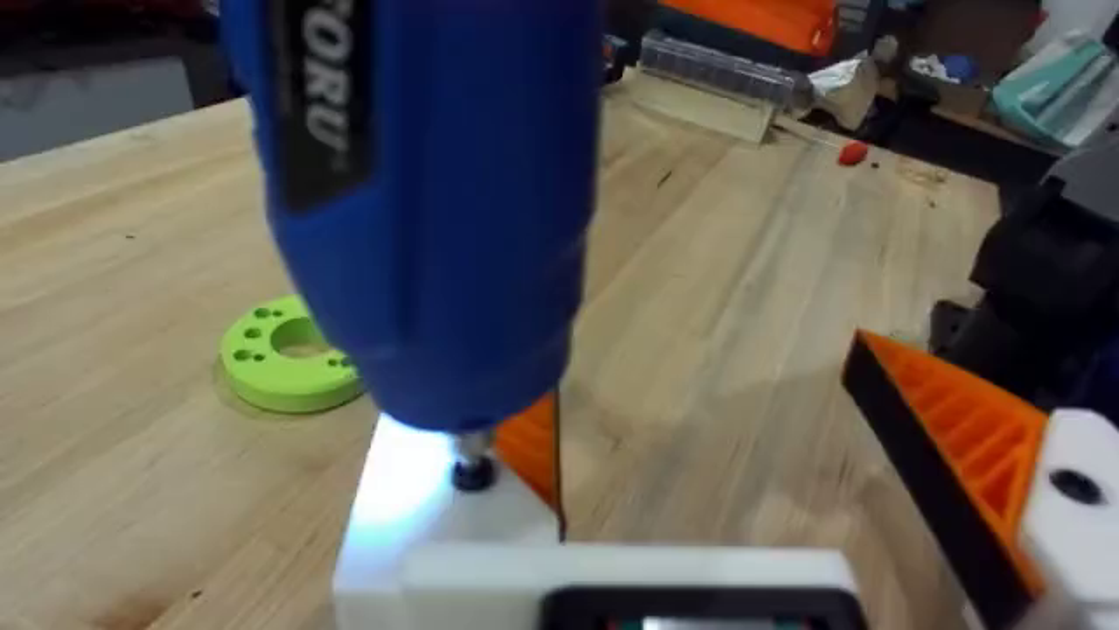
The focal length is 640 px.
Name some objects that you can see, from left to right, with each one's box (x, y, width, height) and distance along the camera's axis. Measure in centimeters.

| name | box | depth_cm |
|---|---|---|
| green plastic ring | [220, 296, 142, 117] | 35.6 |
| blue electric screwdriver | [222, 0, 381, 434] | 6.6 |

